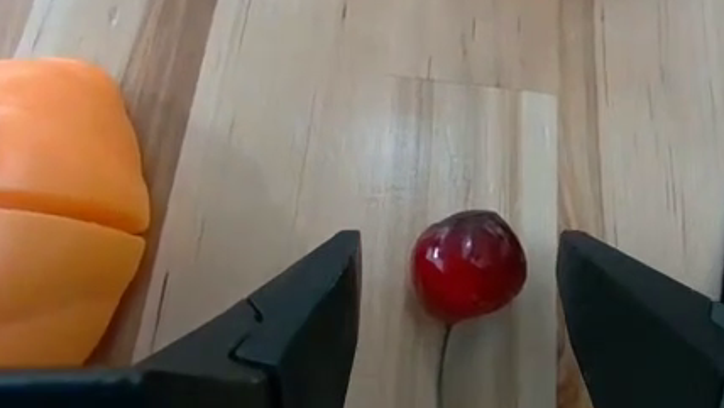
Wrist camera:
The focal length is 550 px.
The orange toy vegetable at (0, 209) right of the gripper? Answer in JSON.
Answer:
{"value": false}
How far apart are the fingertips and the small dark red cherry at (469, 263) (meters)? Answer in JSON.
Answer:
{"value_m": 0.005}
